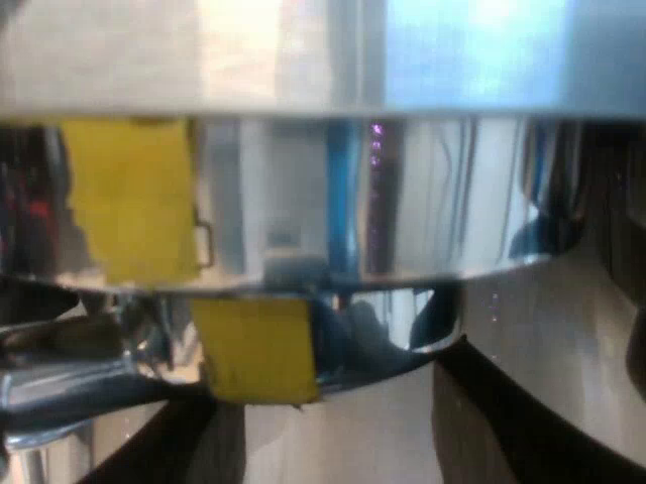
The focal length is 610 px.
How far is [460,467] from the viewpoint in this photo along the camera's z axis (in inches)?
4.05

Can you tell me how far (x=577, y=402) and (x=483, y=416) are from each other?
0.310ft

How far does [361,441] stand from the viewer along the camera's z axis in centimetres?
17.9

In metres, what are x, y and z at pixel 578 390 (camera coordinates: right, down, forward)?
(0.067, 0.037, 0.169)

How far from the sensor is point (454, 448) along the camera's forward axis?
4.15 inches

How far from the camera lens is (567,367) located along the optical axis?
0.169 metres

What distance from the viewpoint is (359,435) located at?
0.179 metres

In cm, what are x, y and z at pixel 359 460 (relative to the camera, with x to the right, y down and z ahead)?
(0.8, 6.0, 18.0)

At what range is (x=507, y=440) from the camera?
0.269 ft

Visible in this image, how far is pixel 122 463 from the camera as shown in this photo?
0.080 meters

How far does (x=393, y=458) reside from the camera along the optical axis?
17.8cm

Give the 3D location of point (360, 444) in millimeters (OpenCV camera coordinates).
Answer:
(8, 56, 180)

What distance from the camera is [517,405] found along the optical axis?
88mm
